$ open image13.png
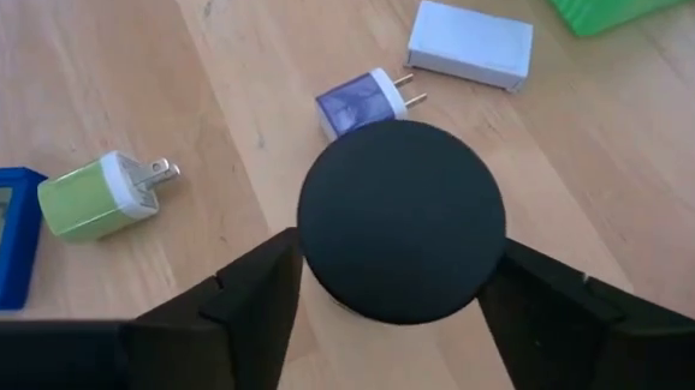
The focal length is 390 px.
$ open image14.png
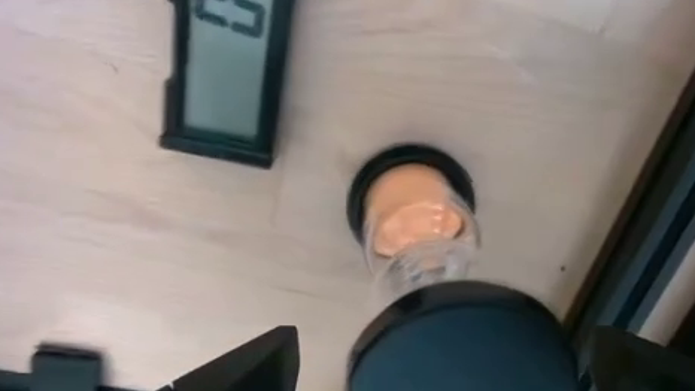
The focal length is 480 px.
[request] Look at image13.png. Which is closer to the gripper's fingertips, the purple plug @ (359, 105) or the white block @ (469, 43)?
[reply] the purple plug
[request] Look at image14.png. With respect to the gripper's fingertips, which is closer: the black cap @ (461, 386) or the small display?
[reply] the black cap
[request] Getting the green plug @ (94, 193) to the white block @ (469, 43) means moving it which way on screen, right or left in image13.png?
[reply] right
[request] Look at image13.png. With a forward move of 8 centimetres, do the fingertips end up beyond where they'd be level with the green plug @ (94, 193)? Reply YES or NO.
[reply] YES
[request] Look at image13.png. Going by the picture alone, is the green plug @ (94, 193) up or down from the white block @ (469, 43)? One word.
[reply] down
